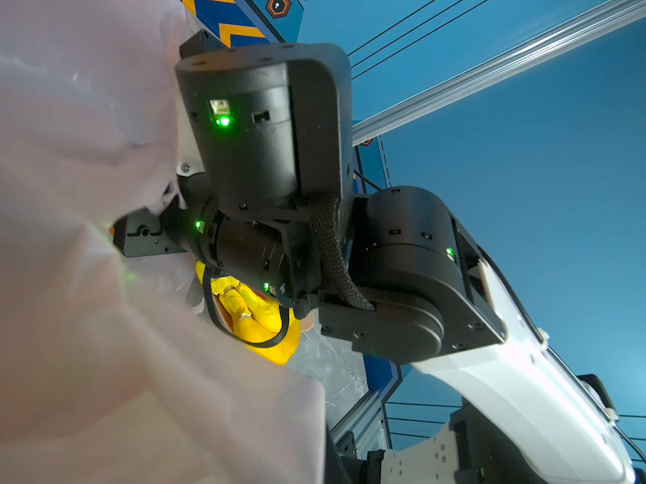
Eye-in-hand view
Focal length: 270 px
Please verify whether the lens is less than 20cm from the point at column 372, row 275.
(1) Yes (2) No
1
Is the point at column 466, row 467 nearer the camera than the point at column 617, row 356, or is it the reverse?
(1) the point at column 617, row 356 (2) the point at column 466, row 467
2
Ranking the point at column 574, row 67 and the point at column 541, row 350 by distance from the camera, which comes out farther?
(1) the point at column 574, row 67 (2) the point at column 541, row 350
1
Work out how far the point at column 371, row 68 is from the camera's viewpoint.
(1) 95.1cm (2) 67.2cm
2
